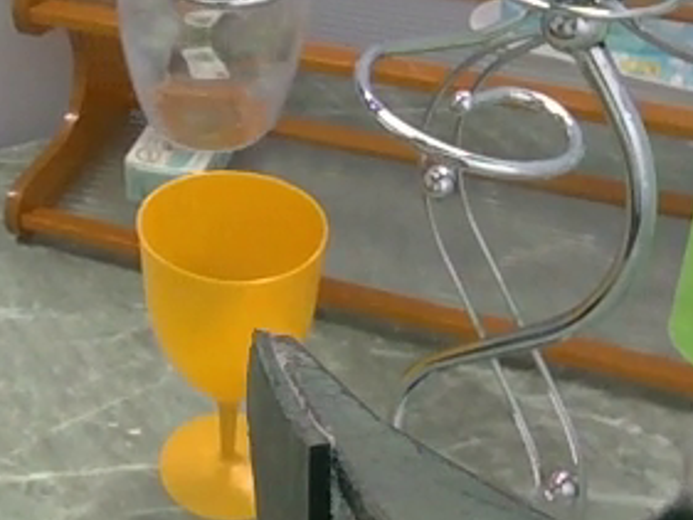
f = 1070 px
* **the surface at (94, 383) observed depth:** 0.62 m
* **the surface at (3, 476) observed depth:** 0.56 m
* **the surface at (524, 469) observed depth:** 0.60 m
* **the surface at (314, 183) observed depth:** 0.78 m
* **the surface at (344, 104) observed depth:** 0.84 m
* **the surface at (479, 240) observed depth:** 0.73 m
